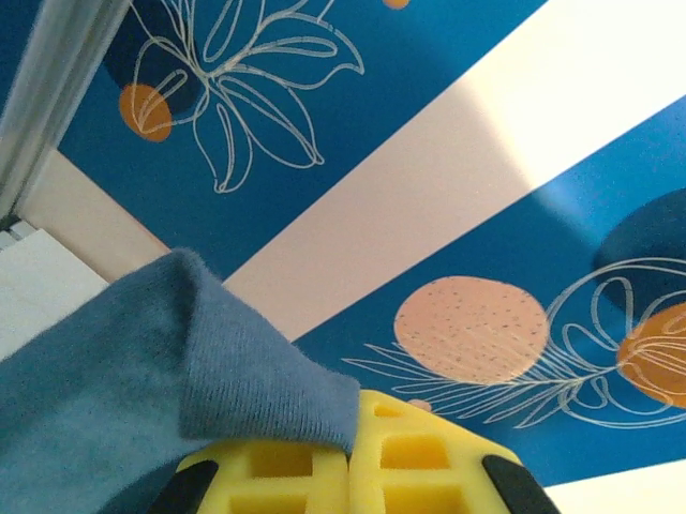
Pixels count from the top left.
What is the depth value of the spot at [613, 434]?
About 0.526 m.
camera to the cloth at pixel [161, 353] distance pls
About 0.073 m.
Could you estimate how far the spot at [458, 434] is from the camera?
About 0.070 m.
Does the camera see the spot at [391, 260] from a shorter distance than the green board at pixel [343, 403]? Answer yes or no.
There isn't a green board in this view.
